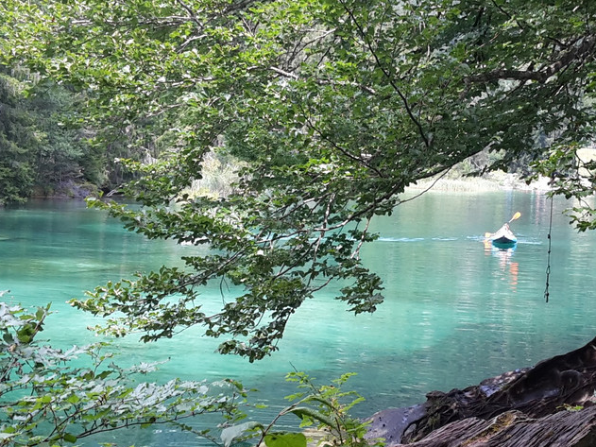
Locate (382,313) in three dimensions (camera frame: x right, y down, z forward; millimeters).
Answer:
(1854, 1977, 17955)

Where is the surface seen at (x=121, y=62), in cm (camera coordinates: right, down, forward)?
(-174, -159, 839)

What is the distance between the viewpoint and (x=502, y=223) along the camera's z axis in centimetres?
4194

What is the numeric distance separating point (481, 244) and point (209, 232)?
2666 centimetres

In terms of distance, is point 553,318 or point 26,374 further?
point 553,318

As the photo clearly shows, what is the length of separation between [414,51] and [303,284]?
222 centimetres

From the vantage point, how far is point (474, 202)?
198 feet

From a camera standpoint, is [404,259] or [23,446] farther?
[404,259]

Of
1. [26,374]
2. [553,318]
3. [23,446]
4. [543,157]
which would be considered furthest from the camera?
[553,318]

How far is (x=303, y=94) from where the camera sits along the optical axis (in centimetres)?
639

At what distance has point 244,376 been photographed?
12.8 metres

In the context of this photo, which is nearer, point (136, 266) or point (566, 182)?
point (566, 182)

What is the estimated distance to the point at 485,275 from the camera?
2366 centimetres

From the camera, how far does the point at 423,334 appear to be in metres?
15.9

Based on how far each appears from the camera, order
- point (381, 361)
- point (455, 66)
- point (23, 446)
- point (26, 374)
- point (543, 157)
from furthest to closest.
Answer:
point (381, 361) > point (543, 157) > point (455, 66) > point (26, 374) > point (23, 446)

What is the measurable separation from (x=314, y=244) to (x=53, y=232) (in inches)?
1103

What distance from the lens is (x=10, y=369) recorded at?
3.88 meters

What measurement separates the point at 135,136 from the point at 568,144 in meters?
7.15

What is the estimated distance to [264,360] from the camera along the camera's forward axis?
1421 cm

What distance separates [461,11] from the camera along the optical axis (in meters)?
6.77

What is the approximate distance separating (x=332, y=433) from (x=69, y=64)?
22.7 feet

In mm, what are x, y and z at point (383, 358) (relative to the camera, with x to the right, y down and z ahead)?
(1470, 2334, 14069)

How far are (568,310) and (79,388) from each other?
52.1ft
